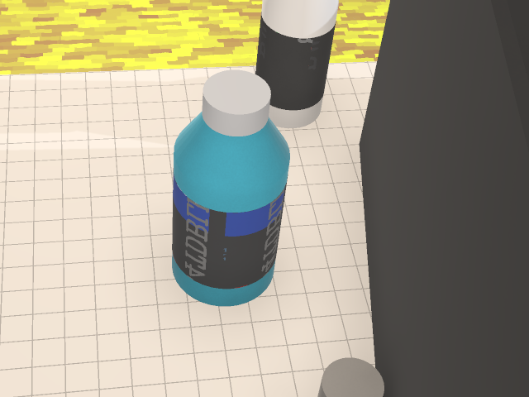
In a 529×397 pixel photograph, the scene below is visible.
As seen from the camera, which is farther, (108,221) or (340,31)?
(340,31)

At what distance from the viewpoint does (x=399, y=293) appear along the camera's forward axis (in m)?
0.42

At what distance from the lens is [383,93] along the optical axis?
1.624 ft

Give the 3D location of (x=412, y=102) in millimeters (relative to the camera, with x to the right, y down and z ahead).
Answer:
(66, -43, 416)

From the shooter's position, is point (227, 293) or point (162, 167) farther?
point (162, 167)

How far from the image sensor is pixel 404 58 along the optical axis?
17.46 inches

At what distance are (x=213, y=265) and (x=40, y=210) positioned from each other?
0.12 meters

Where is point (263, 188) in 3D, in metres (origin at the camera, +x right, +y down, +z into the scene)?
(-0.001, -0.005, 0.423)

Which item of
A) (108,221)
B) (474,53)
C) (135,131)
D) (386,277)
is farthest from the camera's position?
(135,131)

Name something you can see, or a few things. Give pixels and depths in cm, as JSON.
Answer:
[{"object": "bottle", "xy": [228, 193], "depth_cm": 41.9}]

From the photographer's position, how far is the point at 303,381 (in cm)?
45.4

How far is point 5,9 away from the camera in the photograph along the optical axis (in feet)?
5.56

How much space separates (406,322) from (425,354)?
4.0 cm

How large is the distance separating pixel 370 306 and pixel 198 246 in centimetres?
10.1

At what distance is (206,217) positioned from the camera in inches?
17.08

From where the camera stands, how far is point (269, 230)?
0.45m

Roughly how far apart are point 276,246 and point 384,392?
3.62 inches

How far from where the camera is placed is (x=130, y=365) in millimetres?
453
